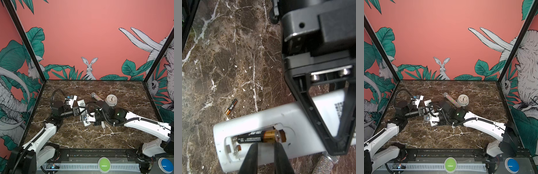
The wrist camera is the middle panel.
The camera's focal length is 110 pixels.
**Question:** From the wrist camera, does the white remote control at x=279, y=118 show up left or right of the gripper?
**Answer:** right

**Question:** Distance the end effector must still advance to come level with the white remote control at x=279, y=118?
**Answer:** roughly 0.7 inches

